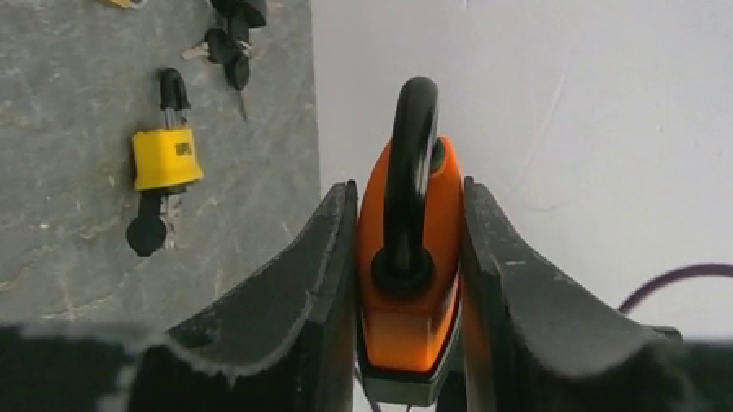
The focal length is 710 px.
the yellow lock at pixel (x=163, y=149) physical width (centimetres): 3.7
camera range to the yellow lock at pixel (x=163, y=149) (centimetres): 42.7
